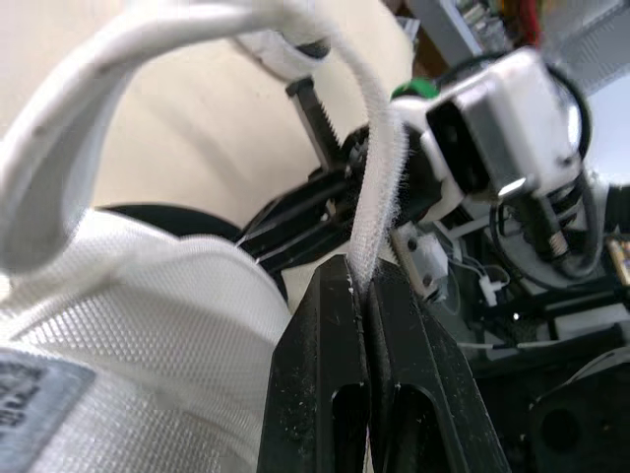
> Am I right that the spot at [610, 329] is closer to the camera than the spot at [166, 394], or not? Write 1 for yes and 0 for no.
0
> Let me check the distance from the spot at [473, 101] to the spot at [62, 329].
roughly 127mm
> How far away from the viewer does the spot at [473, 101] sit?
I'd estimate 121mm.
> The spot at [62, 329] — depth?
It's about 78mm away.
